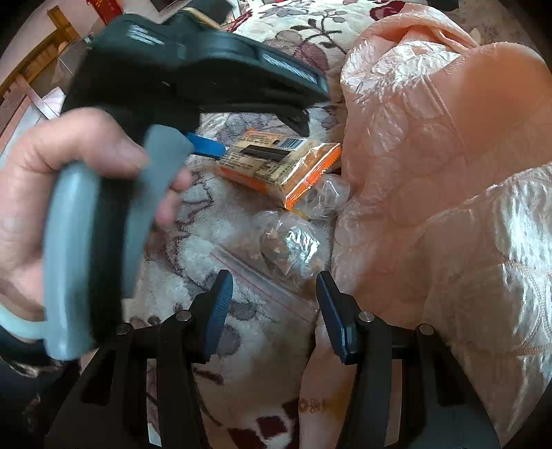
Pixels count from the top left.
Operator: For this image, determine the depth of the surface at (164,136).
Robot: 8.1 cm
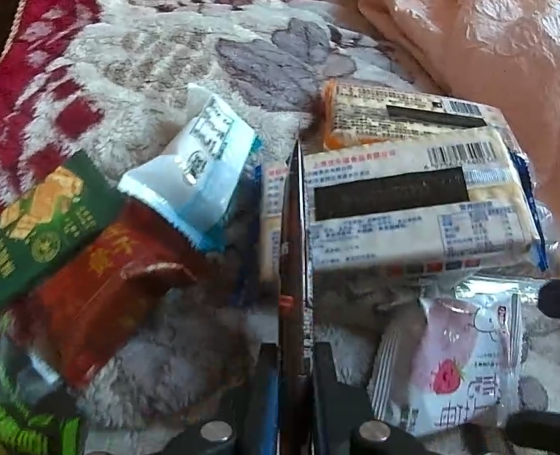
Operator: For this image, determine the depth of the surface at (206,11).
Robot: 28.5 cm
